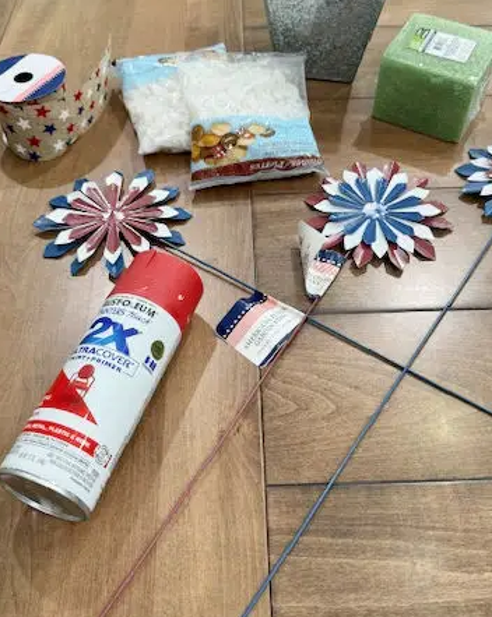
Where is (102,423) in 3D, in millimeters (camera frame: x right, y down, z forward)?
(-107, 86, 492)

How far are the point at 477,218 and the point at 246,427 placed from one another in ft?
1.19

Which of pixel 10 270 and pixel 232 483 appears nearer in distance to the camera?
pixel 232 483

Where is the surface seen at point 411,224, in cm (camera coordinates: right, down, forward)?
(18, -9, 69)

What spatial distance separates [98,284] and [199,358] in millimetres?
138

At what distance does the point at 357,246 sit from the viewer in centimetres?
66

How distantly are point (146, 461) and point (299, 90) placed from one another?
51 centimetres

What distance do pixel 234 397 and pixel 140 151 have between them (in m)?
0.35

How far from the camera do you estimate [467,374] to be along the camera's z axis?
0.58 metres

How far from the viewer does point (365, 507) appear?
506 mm

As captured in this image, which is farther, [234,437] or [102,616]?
[234,437]

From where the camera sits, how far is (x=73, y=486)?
463mm

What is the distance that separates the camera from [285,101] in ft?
2.58

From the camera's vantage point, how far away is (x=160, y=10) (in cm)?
99

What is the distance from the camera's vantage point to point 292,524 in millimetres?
500

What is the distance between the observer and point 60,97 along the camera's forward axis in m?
0.73

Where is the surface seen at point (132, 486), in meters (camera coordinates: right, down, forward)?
(-0.09, 0.14, 0.52)

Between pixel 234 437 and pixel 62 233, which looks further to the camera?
pixel 62 233

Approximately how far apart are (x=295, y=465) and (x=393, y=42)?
52cm

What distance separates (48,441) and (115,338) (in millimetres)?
98

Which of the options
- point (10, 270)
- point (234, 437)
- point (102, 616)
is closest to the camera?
point (102, 616)

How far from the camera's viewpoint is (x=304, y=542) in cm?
49

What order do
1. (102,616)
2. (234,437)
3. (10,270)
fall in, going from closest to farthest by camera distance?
(102,616), (234,437), (10,270)
